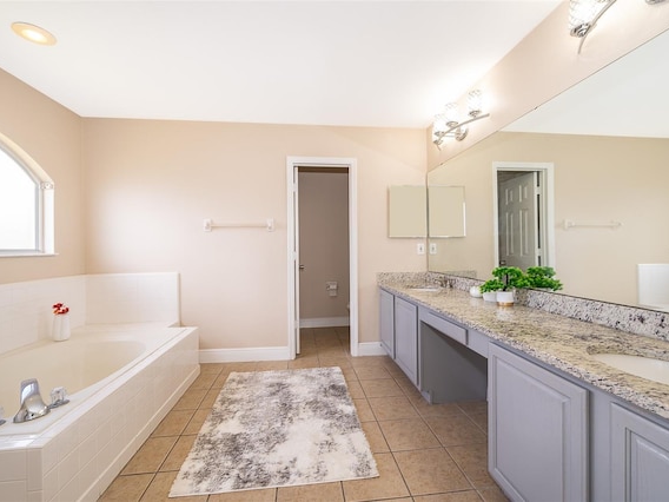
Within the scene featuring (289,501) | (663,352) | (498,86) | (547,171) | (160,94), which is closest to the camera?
(663,352)

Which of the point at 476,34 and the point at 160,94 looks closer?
the point at 476,34

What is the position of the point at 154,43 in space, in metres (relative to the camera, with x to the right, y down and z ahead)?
(-1.12, -1.30, 1.74)

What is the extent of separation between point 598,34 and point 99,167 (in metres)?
3.81

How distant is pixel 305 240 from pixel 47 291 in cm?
280

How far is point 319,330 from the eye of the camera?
13.3 ft

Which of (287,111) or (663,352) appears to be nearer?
(663,352)

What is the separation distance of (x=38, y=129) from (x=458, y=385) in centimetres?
388

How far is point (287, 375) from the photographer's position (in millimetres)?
2558

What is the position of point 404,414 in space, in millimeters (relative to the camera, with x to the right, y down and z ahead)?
(494, 1152, 1966)

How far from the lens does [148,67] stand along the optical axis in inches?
77.9

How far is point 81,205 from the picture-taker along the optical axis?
269 centimetres

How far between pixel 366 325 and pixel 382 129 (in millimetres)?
2131

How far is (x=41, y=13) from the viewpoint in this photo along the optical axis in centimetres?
152

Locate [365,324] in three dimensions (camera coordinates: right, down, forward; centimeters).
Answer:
(34, 80, 301)

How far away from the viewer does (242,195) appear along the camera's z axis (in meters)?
2.86

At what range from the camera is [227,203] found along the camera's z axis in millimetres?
2845

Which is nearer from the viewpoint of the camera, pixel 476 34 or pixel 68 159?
pixel 476 34

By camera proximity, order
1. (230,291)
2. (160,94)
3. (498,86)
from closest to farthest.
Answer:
(498,86), (160,94), (230,291)

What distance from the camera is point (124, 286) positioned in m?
2.73

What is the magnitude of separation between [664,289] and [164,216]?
3483 millimetres

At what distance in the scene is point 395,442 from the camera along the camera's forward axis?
66.0 inches

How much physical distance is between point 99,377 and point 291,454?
1724 mm
